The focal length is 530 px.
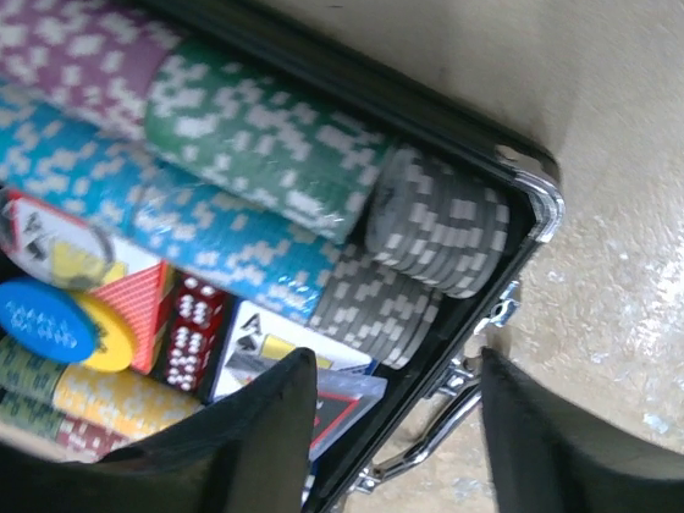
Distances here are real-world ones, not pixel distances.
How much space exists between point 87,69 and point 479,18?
0.114 meters

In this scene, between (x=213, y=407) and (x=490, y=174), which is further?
(x=490, y=174)

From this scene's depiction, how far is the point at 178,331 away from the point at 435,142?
15.8cm

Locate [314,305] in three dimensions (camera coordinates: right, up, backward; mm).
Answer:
(-9, -17, -187)

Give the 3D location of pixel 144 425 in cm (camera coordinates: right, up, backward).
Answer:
(-10.0, -8.7, -28.2)

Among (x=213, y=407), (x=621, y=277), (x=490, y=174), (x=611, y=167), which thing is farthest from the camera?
(x=621, y=277)

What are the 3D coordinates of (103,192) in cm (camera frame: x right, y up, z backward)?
(-7.8, 2.1, -18.6)

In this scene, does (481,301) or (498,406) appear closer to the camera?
(498,406)

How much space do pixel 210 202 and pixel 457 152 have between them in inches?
3.35

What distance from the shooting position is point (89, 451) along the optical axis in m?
0.309

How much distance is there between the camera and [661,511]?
43 mm

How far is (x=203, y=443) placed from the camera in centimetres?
8.0

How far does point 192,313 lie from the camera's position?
245 millimetres

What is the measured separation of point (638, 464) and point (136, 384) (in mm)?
266

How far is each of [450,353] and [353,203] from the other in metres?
0.074

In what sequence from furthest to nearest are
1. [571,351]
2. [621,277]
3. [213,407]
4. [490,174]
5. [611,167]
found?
[571,351] → [621,277] → [611,167] → [490,174] → [213,407]

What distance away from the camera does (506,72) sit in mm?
165

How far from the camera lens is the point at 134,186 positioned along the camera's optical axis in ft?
0.606

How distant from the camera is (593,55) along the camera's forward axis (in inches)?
6.03

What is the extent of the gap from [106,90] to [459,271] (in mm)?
114

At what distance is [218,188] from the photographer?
0.612 feet

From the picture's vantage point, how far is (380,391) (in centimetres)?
22.4
